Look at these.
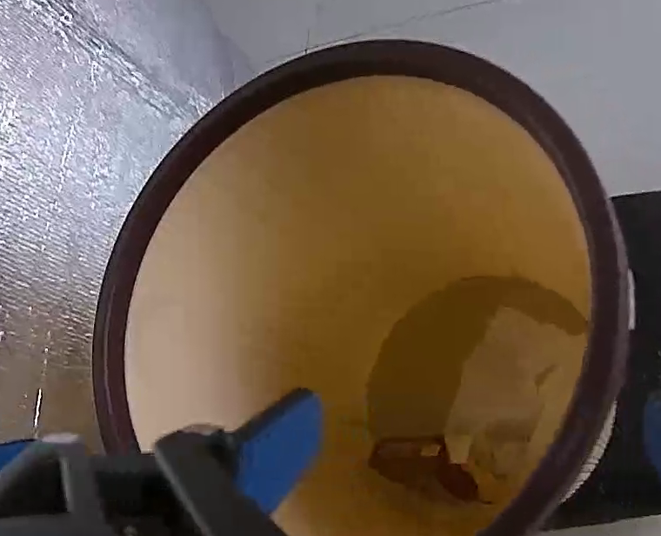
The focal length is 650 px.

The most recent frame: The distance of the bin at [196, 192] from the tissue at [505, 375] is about 247 mm.
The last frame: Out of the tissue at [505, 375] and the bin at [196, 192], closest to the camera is the bin.
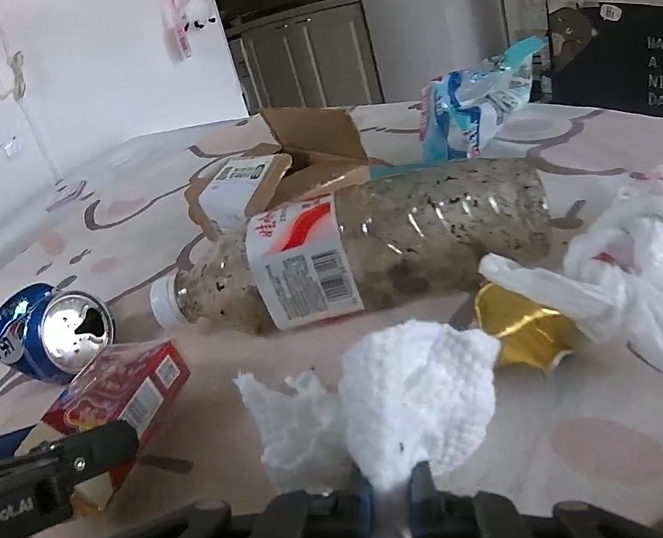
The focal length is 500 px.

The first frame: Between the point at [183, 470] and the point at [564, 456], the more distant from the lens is the point at [564, 456].
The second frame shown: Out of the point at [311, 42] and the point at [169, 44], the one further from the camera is the point at [311, 42].
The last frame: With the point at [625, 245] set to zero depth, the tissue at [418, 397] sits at -79 mm.
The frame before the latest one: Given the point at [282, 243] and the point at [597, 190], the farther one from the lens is the point at [282, 243].
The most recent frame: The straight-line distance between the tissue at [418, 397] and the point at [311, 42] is 2668 mm.
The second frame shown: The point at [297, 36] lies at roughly 2512 mm from the camera.
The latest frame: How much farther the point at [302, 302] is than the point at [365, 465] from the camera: 150 mm.
